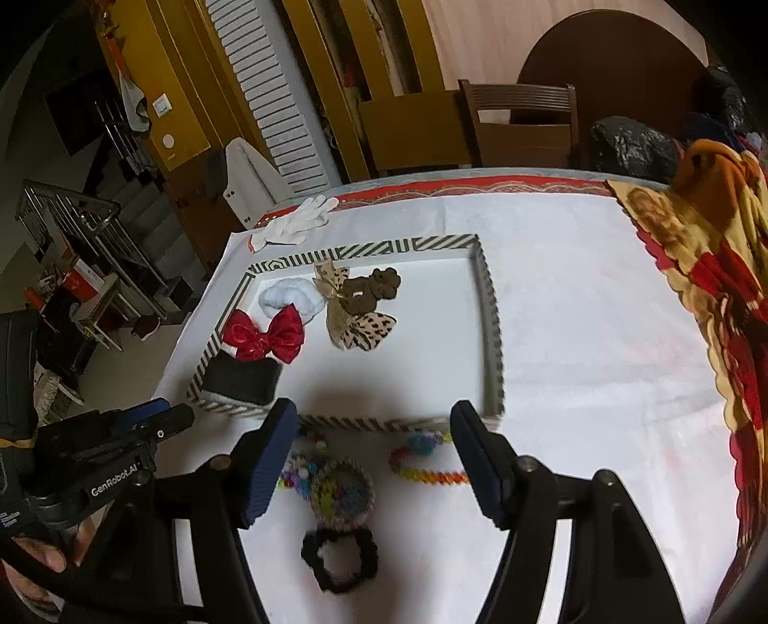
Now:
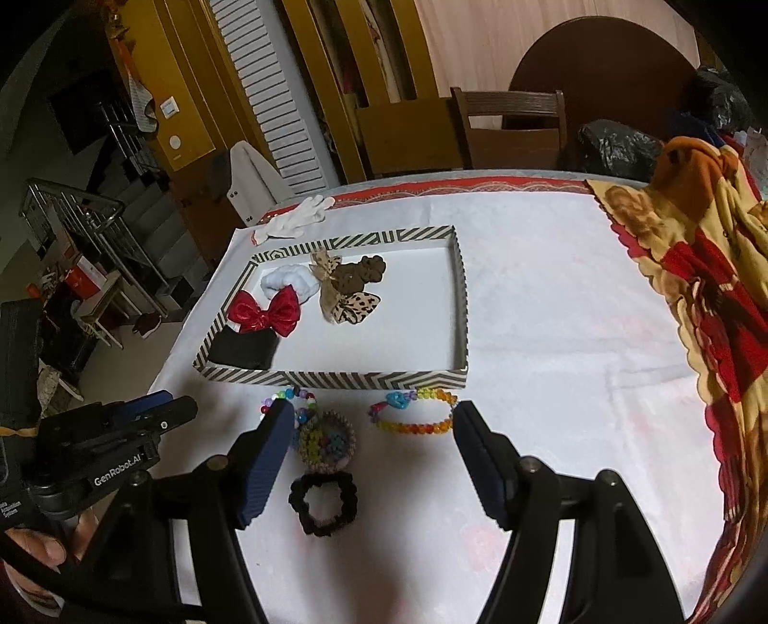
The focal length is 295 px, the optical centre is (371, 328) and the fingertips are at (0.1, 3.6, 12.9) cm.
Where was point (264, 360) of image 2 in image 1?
[265, 393]
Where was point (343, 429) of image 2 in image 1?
[359, 479]
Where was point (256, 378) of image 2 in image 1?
[256, 415]
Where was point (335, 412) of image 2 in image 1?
[350, 460]
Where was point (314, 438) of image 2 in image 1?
[327, 490]
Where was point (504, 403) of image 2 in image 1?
[539, 445]
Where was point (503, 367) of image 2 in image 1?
[537, 404]
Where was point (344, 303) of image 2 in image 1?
[354, 326]
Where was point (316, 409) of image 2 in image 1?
[328, 456]
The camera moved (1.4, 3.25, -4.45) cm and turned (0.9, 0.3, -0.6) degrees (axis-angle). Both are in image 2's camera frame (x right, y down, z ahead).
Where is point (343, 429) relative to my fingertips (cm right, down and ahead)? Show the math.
Same point in image 1: (359, 479)
Lens distortion: too large to triangulate
Depth by eye ~ 25.7 cm
Right of the camera ~ -2.5 cm
Down from the camera ~ 9.2 cm
Offset = (right, down, depth) - fingertips = (-2.5, 9.2, 25.7) - (0.1, 3.6, 12.9) = (-2.6, 5.6, 12.8) cm
Is that point where the fingertips would close? no
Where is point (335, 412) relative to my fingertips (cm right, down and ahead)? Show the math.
Same point in image 1: (350, 460)
Lens distortion: too large to triangulate
Depth by eye ~ 26.5 cm
Right of the camera ~ -3.3 cm
Down from the camera ~ 7.8 cm
Offset = (right, down, depth) - fingertips = (-3.3, 7.8, 26.5) - (0.1, 3.6, 12.9) = (-3.4, 4.2, 13.6) cm
Is that point where the fingertips would close? no
